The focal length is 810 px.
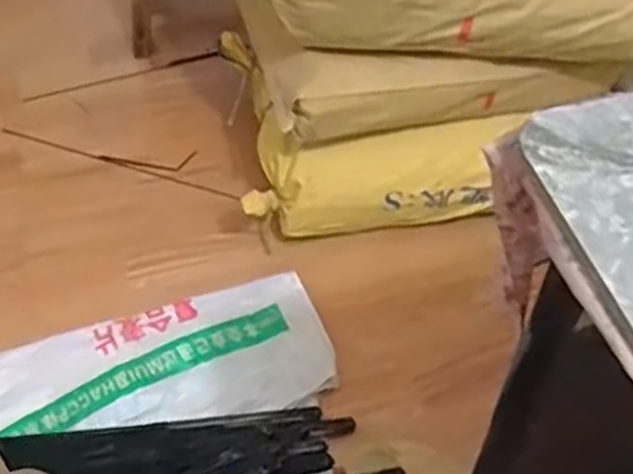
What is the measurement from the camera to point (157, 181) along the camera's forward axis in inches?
60.13

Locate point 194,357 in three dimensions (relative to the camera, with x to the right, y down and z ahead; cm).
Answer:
(-18.9, 18.5, 126.3)

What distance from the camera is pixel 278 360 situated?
4.095 feet

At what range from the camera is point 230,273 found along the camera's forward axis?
4.606ft

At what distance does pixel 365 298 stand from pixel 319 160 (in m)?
0.249

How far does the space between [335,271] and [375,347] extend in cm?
15.4

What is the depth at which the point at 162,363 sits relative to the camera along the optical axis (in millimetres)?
1250

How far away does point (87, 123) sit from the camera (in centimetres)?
166.3

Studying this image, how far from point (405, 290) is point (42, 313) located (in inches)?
24.16

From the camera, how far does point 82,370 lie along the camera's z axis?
49.77 inches

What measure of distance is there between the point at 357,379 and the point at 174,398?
28.1 cm

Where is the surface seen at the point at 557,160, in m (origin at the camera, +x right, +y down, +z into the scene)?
(0.137, -0.044, 0.465)

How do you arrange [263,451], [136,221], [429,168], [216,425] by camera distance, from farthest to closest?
[136,221] → [429,168] → [216,425] → [263,451]

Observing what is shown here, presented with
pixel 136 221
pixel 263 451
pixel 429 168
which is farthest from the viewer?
pixel 136 221

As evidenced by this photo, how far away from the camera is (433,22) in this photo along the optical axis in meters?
1.162

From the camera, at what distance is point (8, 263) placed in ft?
4.716

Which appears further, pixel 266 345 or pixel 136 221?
pixel 136 221

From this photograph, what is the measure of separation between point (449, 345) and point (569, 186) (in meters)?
0.868

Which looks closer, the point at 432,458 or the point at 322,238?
the point at 432,458

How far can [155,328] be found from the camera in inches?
50.92

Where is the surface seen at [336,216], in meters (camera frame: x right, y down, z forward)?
(0.032, -0.034, 1.363)

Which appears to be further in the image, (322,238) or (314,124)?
(322,238)

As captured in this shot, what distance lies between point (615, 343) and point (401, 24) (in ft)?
2.735
